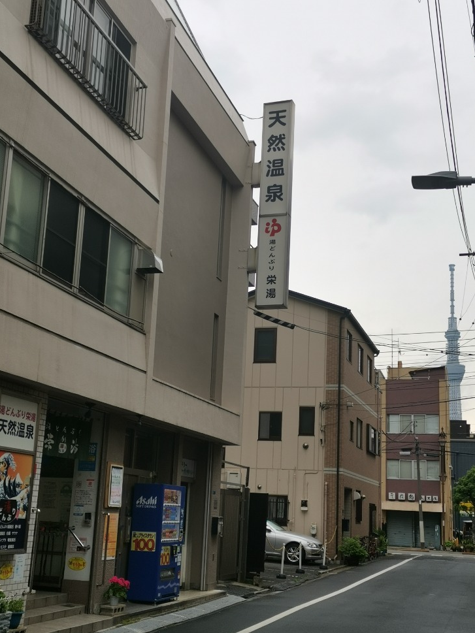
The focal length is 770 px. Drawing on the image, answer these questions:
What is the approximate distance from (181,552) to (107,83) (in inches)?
394

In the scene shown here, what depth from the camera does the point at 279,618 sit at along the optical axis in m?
13.0

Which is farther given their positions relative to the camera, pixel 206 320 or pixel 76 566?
pixel 206 320

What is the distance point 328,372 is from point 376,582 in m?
11.8

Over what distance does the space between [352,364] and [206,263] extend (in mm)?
17481

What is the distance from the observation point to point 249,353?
3289 cm

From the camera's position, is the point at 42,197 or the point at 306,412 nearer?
the point at 42,197

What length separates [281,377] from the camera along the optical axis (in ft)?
106

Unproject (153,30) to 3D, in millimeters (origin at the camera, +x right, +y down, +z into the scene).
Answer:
(-1595, -5456, 14694)

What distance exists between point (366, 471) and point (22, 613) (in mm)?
28494

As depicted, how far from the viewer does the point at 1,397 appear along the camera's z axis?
1006cm

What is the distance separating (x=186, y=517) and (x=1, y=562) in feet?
25.2

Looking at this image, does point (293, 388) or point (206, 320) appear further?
point (293, 388)

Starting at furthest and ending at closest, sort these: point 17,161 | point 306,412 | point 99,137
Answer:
point 306,412, point 99,137, point 17,161

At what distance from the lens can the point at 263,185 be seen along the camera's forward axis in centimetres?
1796

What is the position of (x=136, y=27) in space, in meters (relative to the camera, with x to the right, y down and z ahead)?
(-1.83, -5.26, 14.01)

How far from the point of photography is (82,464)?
43.0 ft

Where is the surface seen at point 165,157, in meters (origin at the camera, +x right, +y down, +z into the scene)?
(-1.39, -3.08, 14.90)

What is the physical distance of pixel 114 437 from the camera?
13462mm

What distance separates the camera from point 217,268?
18.4 metres

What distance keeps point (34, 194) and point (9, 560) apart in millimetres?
5024

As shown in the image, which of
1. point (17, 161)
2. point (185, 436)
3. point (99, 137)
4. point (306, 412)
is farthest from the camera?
point (306, 412)

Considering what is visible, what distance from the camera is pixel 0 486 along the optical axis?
10048mm
